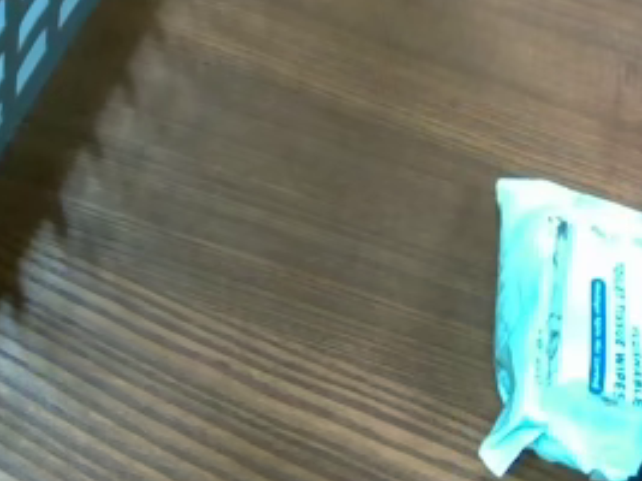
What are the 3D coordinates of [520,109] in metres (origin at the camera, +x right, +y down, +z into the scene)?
(0.092, -0.062, 0.379)

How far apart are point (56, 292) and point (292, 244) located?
3.64 inches

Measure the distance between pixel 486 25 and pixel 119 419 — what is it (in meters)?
0.27

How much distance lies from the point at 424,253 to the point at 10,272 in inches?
6.34

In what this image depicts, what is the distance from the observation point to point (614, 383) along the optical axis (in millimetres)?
258

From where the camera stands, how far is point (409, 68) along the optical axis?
377 millimetres

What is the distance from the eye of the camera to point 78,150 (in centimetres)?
30.9

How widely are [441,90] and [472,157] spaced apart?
0.04m

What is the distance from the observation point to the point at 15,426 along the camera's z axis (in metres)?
0.25

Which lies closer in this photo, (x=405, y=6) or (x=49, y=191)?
(x=49, y=191)

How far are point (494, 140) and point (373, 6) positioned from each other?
0.311 feet

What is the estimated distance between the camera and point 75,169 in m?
0.30

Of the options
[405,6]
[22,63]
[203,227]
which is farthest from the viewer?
[405,6]

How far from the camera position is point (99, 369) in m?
0.26

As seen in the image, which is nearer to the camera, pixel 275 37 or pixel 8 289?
pixel 8 289

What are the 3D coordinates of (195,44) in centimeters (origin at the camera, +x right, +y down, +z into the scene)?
(-5.8, -9.1, 35.6)

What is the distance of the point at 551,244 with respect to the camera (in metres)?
0.30

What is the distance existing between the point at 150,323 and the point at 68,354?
0.03 metres

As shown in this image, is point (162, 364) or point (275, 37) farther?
point (275, 37)

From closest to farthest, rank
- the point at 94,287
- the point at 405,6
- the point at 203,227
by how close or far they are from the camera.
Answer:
1. the point at 94,287
2. the point at 203,227
3. the point at 405,6

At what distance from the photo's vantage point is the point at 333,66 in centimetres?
36.8

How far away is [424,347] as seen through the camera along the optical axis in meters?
0.30

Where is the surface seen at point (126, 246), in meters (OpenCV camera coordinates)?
(-0.075, 0.002, 0.292)
